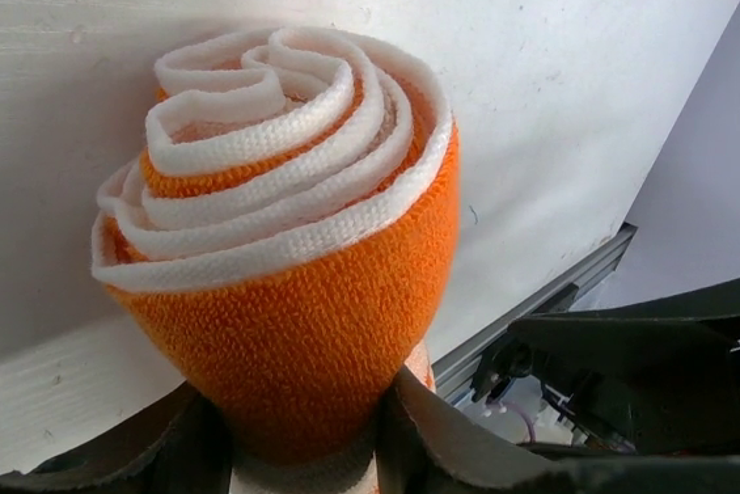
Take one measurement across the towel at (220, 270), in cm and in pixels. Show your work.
Actual size ≈ 6.6 cm
Opposite edges: (92, 242), (432, 318)
Apparent size = √((432 − 92)² + (318 − 242)²) = 348 px
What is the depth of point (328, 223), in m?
0.08
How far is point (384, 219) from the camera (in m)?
0.08
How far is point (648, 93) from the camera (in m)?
0.45
